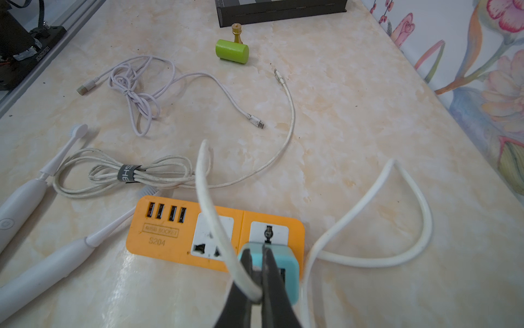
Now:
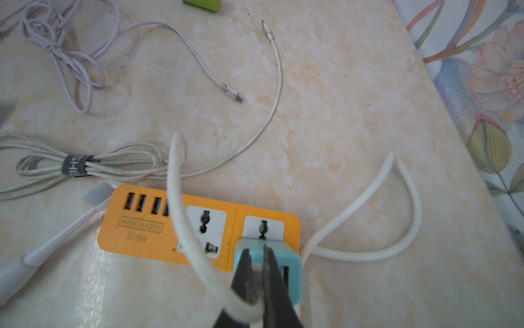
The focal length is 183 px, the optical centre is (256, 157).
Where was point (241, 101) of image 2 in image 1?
[262, 127]
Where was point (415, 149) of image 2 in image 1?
[434, 169]
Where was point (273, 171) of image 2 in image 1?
[290, 184]
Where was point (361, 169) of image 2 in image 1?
[376, 186]
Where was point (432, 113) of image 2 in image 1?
[449, 136]
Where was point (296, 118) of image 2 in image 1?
[311, 140]
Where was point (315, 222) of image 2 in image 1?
[332, 233]
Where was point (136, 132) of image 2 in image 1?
[178, 151]
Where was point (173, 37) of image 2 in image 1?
[211, 83]
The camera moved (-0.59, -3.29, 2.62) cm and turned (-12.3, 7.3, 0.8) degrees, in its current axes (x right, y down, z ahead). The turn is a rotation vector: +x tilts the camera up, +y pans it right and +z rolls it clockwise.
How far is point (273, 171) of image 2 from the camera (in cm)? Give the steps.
Match in image 1: (290, 184)
Lens distortion: small
With the camera's turn undone = (290, 184) rotated by (12.3, -7.3, -0.8) degrees = (266, 144)
Disparity in y = 144 − 171 = -27 px
Pixels from centre = 144 − 157 = -13 px
Depth = (focal length × move down − pixels from centre × move ahead) ÷ disparity = (183 × (-3.29) − (-13) × 2.62) ÷ (-27) = (-602.07 − (-34.06)) ÷ (-27) = -568.01 ÷ (-27) = 21.0 cm
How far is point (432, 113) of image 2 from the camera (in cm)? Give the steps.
Match in image 1: (449, 136)
Lens distortion: small
With the camera's turn undone = (449, 136) rotated by (12.3, -7.3, -0.8) degrees = (412, 97)
Disparity in x = 412 − 432 = -20 px
Pixels from centre = 412 − 256 = 156 px
Depth = (focal length × move right − pixels from centre × move ahead) ÷ disparity = (183 × (-0.59) − 156 × 2.62) ÷ (-20) = (-107.97 − 408.72) ÷ (-20) = -516.69 ÷ (-20) = 25.8 cm
